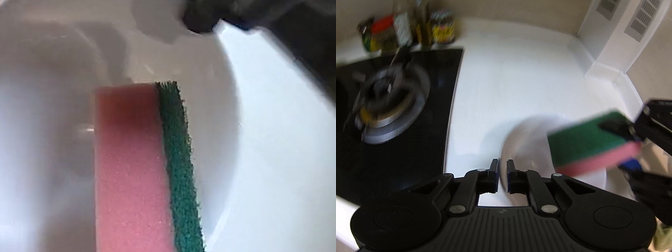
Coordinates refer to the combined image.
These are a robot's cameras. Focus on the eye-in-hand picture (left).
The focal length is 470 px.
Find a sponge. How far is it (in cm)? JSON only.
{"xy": [150, 241], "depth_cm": 13.1}
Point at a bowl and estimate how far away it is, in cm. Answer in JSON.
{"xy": [21, 166], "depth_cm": 26.8}
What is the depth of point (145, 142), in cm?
14.7
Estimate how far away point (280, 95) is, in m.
0.421
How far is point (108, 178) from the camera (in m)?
0.141
